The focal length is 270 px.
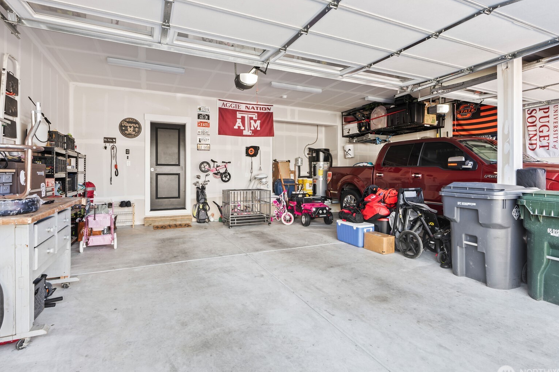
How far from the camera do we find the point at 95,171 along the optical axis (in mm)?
5849

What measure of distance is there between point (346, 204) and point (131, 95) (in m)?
5.49

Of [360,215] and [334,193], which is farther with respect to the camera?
[334,193]

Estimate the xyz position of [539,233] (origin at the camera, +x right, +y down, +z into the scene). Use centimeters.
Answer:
(239, 44, 254)

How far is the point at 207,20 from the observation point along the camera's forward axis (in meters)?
2.68

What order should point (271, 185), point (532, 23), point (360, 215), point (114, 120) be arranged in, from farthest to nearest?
1. point (271, 185)
2. point (114, 120)
3. point (360, 215)
4. point (532, 23)

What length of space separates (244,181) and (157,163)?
87.2 inches

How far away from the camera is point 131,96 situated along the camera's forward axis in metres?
6.08

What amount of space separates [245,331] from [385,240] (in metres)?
2.62

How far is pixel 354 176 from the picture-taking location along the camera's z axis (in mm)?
6136

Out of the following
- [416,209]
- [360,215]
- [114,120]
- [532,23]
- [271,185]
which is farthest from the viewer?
[271,185]

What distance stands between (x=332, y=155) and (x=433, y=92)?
394cm

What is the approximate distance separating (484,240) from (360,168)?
3.32 meters

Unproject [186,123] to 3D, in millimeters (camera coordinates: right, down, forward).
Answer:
(-2283, -1532, 6541)

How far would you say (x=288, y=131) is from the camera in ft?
28.7

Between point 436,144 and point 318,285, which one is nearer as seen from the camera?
point 318,285

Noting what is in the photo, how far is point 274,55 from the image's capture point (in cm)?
352

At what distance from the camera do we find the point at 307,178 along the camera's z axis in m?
8.17

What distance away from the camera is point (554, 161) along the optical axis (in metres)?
6.23

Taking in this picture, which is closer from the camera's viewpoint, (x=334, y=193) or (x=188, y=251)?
(x=188, y=251)

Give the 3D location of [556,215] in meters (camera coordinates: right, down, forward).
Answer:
(2.41, 0.26, 2.40)

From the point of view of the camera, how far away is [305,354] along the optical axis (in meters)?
1.75

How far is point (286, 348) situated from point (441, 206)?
3.79m
